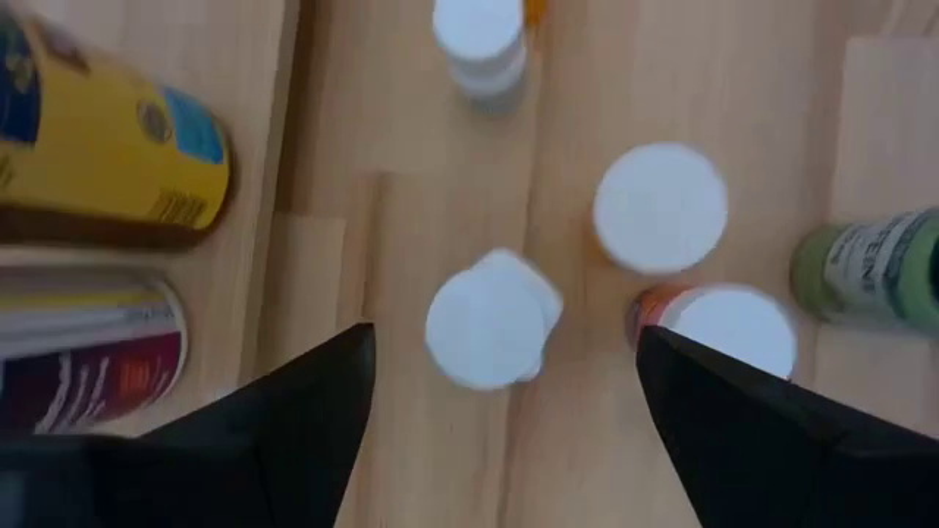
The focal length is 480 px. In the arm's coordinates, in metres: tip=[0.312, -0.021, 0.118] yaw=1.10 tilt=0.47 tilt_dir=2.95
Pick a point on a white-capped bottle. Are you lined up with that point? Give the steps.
White-capped bottle: at (492, 319)
Going straight down, the gripper lands at: (524, 341)
Error right in the image: about -0.010 m
Error up in the image: about 0.007 m
Image right, in the arm's axes = (cos(yaw), sin(yaw)) = (cos(1.10), sin(1.10)) = (0.454, 0.891)
Image up, in the arm's axes = (-sin(yaw), cos(yaw)) = (-0.891, 0.454)
Move = error right * image right + error up * image up = -0.010 * (0.454, 0.891) + 0.007 * (-0.891, 0.454) = (-0.011, -0.006) m
Target = tip + move = (0.312, -0.021) + (-0.011, -0.006) = (0.301, -0.027) m
Distance to move = sqrt((-0.011)^2 + (-0.006)^2) = 0.013 m
Lined up (within 0.02 m)? 0.013 < 0.02, so yes
